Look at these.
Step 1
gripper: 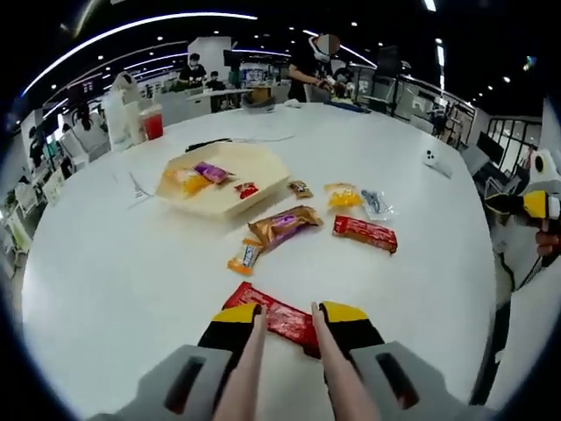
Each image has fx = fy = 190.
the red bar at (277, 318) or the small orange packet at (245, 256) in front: red bar
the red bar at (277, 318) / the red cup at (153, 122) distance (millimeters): 720
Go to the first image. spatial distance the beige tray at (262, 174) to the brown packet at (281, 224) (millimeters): 125
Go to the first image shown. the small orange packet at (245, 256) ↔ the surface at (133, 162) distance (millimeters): 479
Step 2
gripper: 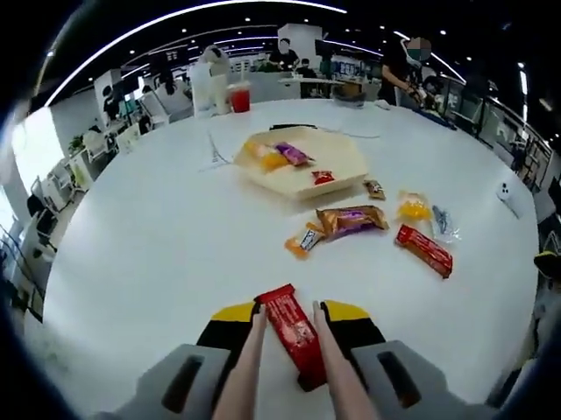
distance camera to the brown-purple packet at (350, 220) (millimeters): 195
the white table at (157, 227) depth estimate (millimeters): 215
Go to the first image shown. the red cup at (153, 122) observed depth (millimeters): 472
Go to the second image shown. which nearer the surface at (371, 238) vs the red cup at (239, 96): surface at (371, 238)
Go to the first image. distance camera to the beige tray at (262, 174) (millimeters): 298
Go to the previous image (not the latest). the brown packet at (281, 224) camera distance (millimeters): 206
